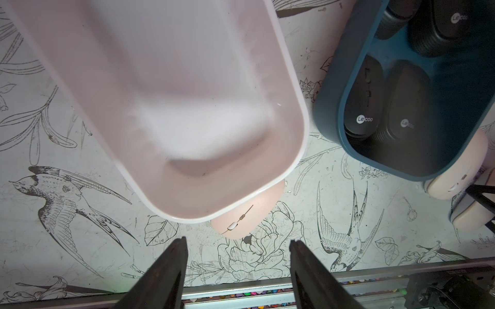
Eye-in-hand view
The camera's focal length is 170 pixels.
(1) Is the black mouse at column 363, row 108 still farther away than 20 cm along the line the tool tip is pointing?
Solution: No
(2) Measure how far the black mouse at column 363, row 108 sits above or below the gripper's centerline in the wrist view. Give it in centimetres. Answer in a sentence.
Solution: Offset is 4.0 cm up.
(3) Do I correct left or right to get aligned with the black mouse at column 363, row 108? Tell me briefly.
Solution: Right, I think.
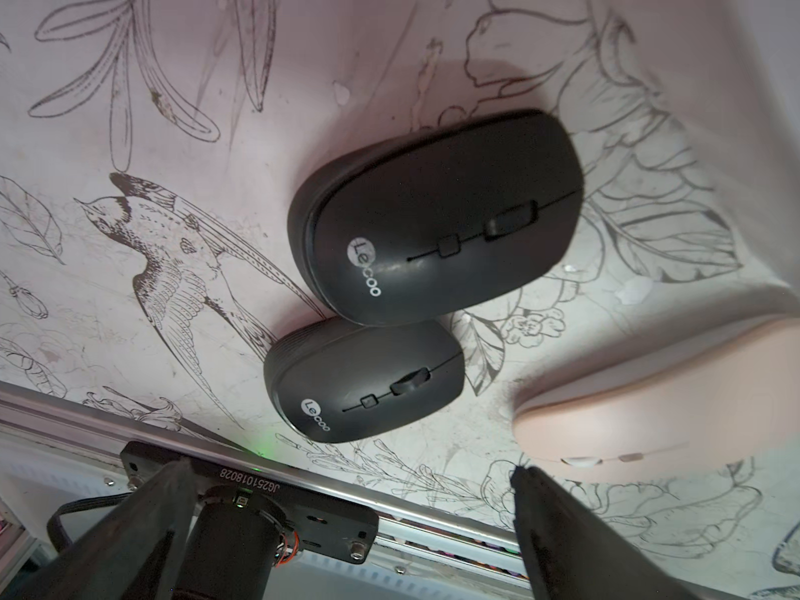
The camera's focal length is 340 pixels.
(4) Is the black mouse at column 354, row 380 still farther away than 3 cm along the line the tool tip is pointing?
Solution: Yes
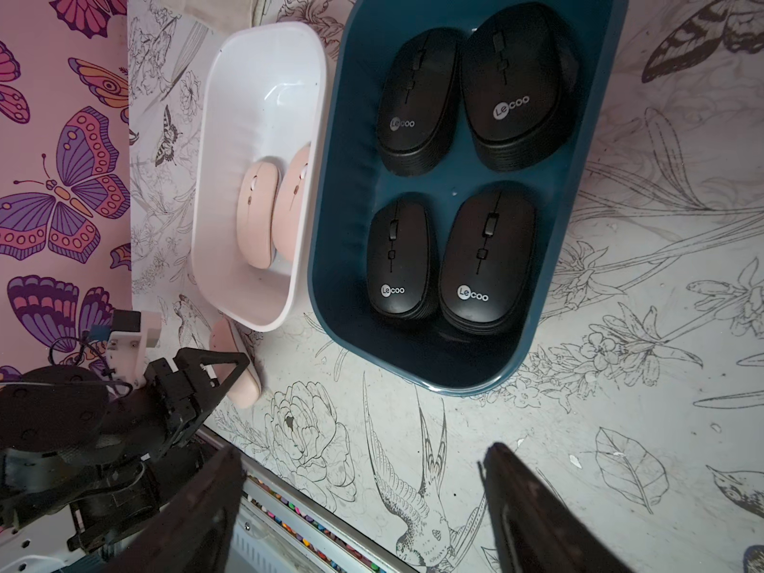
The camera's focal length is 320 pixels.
(5) Is the pink mouse at column 260, row 180 still farther away than 20 cm along the line the tool tip is pointing?
Solution: Yes
